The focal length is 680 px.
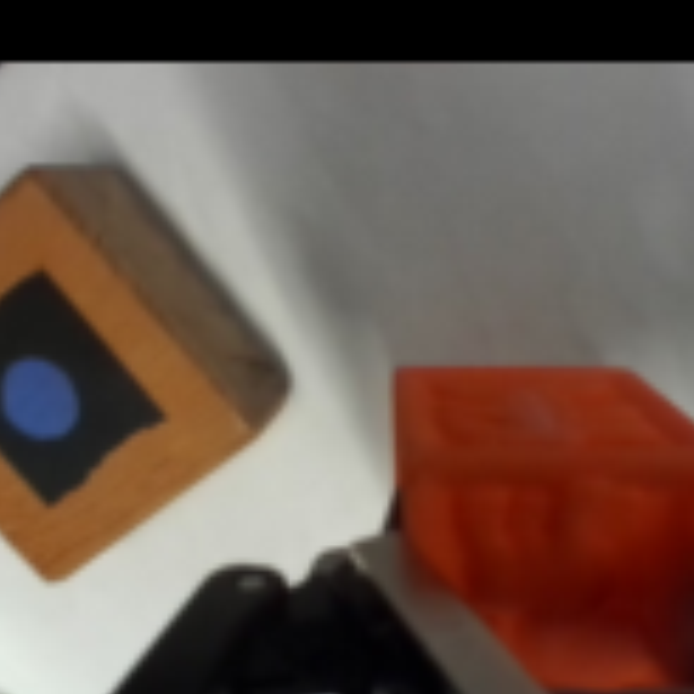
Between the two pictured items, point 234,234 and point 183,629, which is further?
point 234,234

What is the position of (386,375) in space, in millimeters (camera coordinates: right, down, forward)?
(12, 9, 205)

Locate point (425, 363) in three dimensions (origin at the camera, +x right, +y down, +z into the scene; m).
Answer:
(0.023, 0.005, 0.202)

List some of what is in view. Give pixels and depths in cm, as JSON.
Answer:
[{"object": "red cube", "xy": [561, 521], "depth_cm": 10.4}, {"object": "desk", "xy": [595, 211], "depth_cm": 18.5}]

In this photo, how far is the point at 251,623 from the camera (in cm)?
9.8

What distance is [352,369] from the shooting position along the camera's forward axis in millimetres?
207

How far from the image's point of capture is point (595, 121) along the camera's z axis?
181 mm

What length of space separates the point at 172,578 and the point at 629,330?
0.560 feet

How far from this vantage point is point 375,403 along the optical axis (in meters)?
0.208

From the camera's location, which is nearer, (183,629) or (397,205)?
(183,629)

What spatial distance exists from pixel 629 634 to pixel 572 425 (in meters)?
0.036

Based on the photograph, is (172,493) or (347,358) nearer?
(172,493)

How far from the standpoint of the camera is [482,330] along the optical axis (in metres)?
0.197

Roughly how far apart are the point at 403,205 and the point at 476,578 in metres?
0.116

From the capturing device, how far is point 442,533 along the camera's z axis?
0.345ft

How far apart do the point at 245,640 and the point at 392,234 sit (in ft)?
0.419

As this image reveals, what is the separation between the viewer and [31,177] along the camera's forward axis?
0.173 metres

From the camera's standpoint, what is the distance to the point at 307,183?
0.649 ft
